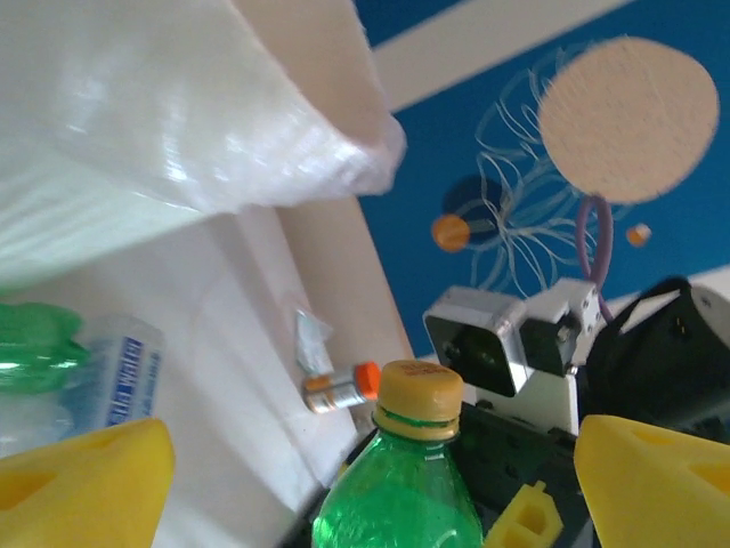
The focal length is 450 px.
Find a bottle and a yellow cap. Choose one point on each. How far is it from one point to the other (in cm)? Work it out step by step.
Bottle: pixel (402, 497), depth ≈ 15.3 cm
Yellow cap: pixel (419, 396), depth ≈ 15.0 cm
Gap in the image plane ≈ 3.6 cm
Depth gap = 15.3 - 15.0 = 0.3 cm
Total distance = sqrt(gap in the image plane^2 + depth gap^2) = sqrt(3.6^2 + 0.3^2) = 3.6 cm
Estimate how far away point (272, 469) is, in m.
0.536
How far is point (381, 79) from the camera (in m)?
0.759
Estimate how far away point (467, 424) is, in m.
0.217
